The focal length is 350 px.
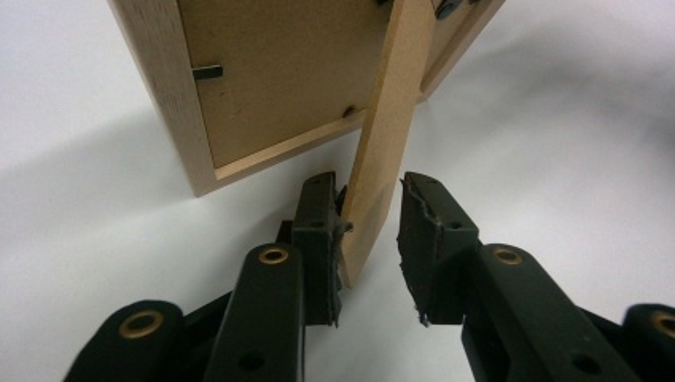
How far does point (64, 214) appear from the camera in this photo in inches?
4.90

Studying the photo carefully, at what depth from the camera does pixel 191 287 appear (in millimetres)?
117

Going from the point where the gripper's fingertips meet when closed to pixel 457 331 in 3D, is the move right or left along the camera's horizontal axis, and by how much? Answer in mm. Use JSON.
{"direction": "right", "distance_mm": 32}

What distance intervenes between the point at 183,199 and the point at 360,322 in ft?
0.264

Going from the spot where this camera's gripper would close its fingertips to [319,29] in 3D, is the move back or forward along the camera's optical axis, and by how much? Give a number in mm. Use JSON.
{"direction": "back", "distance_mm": 23}

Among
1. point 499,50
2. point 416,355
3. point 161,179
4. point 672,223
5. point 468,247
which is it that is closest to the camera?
point 468,247

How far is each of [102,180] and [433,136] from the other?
0.465 feet

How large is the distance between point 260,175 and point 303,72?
0.054 m

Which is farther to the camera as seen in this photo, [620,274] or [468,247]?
[620,274]

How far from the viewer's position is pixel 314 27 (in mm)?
90

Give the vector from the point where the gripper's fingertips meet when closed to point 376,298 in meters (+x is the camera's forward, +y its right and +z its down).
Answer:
(0.009, 0.004, 0.031)

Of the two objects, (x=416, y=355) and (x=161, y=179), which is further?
(x=161, y=179)

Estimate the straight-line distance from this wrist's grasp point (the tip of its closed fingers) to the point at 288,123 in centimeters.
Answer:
4.2

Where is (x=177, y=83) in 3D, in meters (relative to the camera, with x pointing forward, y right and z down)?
(0.077, -0.036, -0.024)

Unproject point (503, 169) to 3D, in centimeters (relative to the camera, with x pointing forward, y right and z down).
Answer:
(16.0, 7.7, -1.0)

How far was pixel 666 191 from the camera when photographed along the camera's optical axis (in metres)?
0.165

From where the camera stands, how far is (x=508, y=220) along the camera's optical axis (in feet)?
0.480

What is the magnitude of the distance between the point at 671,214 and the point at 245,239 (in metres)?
0.191

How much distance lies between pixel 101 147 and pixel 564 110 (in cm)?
22.5

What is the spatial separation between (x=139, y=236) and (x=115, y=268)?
0.013 metres

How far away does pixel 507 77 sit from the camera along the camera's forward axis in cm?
19.3

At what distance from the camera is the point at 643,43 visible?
8.95 inches

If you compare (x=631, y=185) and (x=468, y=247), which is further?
(x=631, y=185)

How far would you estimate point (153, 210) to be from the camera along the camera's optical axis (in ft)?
0.423

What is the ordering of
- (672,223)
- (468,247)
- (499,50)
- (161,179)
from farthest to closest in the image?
(499,50) → (672,223) → (161,179) → (468,247)

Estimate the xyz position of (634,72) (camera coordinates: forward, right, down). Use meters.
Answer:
(0.211, 0.182, -0.073)

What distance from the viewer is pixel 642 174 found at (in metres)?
0.169
